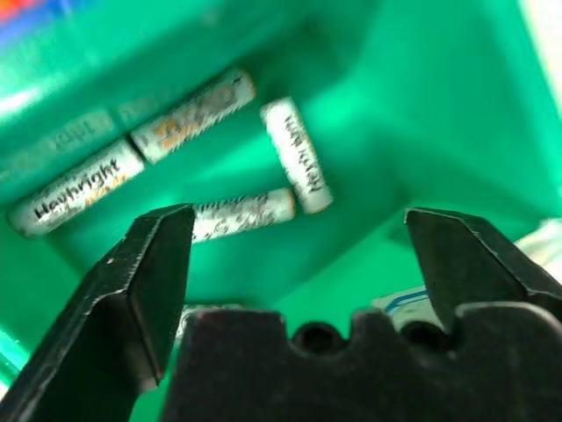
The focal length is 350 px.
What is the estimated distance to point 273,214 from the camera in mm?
155

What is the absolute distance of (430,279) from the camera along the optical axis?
9.2 centimetres

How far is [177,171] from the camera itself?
5.94 inches

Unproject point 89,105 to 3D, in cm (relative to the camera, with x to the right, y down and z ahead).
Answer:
(-4.5, -2.5, 8.3)

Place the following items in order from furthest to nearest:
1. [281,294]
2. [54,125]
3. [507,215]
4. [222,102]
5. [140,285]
[281,294] > [222,102] > [507,215] > [54,125] > [140,285]

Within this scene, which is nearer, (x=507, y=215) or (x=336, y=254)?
(x=507, y=215)

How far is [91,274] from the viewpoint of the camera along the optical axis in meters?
0.062

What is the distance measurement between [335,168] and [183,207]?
0.303 ft

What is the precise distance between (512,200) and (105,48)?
4.78 inches

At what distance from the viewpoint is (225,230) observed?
15.3 cm

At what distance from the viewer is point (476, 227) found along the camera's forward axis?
0.247 ft

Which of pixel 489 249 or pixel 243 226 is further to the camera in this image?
pixel 243 226

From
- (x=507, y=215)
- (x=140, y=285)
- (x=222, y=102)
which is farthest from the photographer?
(x=222, y=102)

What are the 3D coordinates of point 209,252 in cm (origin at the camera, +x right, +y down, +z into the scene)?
(-3.1, 2.0, 16.1)

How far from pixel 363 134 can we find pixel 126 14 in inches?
4.69

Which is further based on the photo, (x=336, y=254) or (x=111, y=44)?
(x=336, y=254)

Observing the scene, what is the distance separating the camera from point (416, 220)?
99mm

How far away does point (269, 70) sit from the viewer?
151 mm

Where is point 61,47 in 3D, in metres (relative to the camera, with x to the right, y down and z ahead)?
(-0.042, -0.032, 0.066)

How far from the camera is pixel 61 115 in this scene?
7.9cm

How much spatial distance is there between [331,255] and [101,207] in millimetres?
108

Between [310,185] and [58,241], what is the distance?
4.29 inches

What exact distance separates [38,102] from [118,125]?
0.055m
